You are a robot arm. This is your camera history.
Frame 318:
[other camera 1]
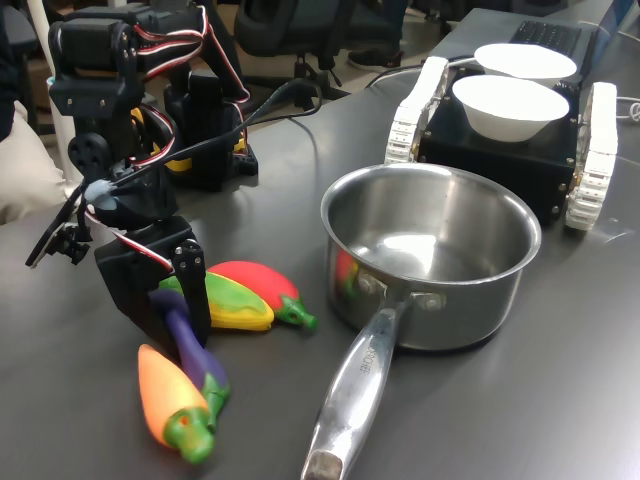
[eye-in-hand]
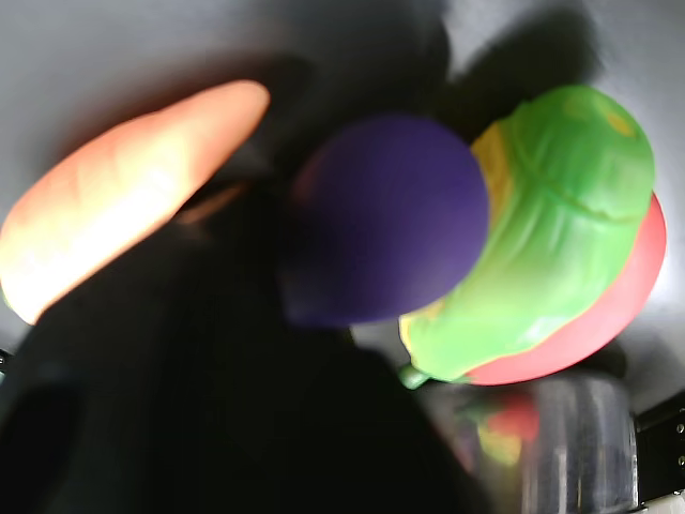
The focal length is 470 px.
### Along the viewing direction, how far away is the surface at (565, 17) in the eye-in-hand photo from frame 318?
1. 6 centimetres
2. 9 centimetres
2.

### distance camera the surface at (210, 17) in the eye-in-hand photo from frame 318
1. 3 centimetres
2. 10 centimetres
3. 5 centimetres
2.

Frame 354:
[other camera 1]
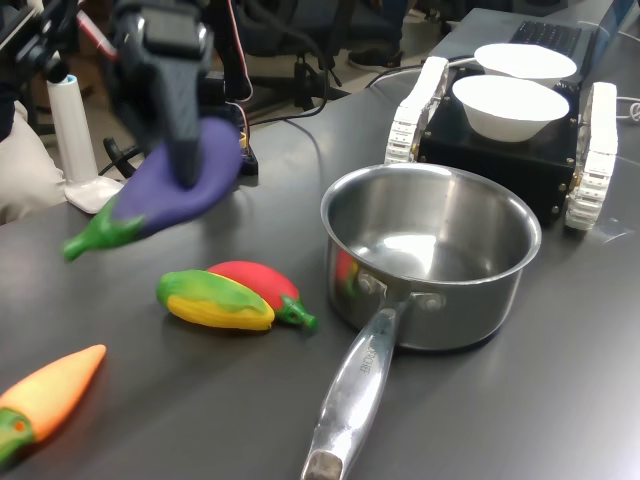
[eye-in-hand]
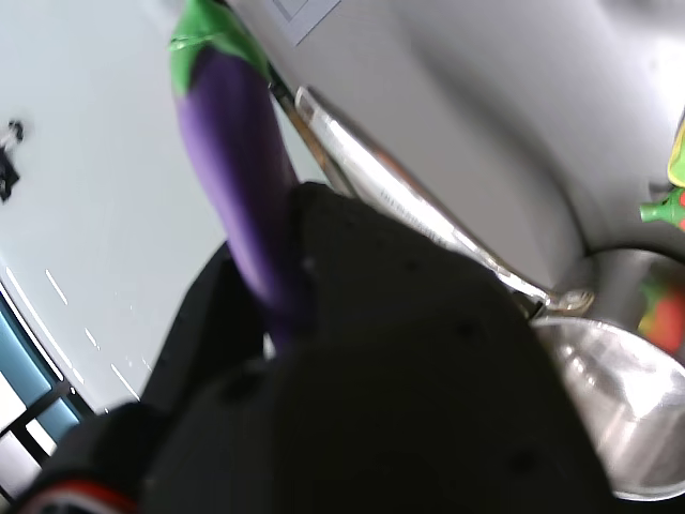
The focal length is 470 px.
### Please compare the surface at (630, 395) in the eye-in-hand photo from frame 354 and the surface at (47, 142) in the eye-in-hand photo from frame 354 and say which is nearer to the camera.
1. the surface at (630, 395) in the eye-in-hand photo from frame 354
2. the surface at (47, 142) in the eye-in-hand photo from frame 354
1.

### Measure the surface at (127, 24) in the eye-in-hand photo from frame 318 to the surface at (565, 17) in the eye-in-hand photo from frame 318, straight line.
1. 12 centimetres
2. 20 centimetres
1.

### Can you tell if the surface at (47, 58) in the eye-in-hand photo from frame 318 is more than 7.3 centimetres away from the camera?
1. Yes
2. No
1.

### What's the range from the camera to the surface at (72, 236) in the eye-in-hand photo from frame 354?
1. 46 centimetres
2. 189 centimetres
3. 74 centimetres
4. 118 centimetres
1.

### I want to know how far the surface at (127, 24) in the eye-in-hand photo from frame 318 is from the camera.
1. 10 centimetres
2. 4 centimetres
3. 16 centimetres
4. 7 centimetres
1.

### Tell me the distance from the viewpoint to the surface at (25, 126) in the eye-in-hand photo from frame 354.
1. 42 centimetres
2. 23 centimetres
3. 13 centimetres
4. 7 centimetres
1.

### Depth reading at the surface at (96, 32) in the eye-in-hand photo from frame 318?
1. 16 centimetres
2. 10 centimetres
2.

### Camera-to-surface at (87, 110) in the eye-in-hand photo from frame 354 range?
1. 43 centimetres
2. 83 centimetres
1.

